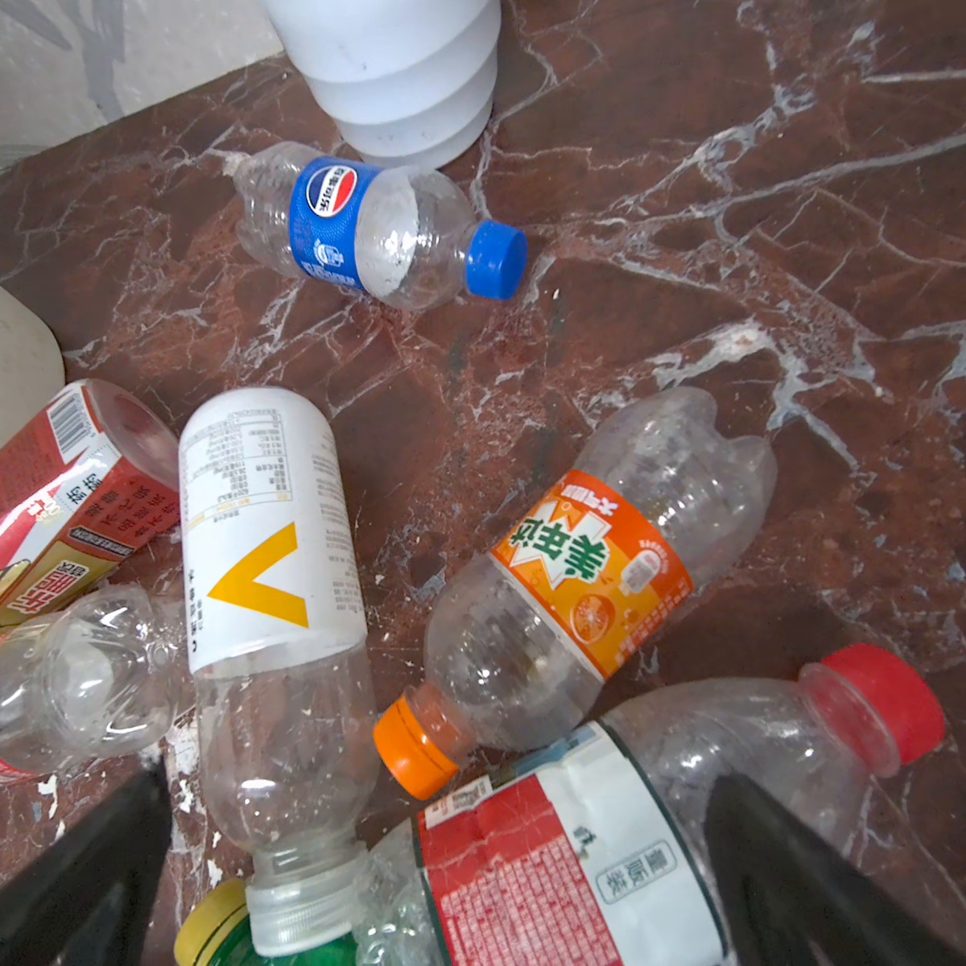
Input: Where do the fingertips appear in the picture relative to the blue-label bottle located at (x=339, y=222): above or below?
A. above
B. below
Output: B
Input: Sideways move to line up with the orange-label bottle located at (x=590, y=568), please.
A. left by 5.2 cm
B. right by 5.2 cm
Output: B
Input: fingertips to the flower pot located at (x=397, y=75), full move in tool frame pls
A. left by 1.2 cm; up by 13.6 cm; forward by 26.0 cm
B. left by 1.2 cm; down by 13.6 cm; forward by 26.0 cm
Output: A
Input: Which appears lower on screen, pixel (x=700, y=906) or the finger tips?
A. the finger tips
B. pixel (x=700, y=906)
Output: B
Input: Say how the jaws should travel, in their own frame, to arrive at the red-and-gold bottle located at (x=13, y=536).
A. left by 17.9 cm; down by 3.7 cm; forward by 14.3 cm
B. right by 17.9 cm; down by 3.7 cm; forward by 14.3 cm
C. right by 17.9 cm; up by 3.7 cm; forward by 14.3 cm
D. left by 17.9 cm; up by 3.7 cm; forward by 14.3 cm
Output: A
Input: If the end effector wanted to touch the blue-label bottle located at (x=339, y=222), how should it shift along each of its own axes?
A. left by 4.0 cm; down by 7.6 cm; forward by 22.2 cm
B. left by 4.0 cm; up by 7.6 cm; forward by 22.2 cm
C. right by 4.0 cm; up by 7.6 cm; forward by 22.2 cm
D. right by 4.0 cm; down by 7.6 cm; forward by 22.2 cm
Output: B
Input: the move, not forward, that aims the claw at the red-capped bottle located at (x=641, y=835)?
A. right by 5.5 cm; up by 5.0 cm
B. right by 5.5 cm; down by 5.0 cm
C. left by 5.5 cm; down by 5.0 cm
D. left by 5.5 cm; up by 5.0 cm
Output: B
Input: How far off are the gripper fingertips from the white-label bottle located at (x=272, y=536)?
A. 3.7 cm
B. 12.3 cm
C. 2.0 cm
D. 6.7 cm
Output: B
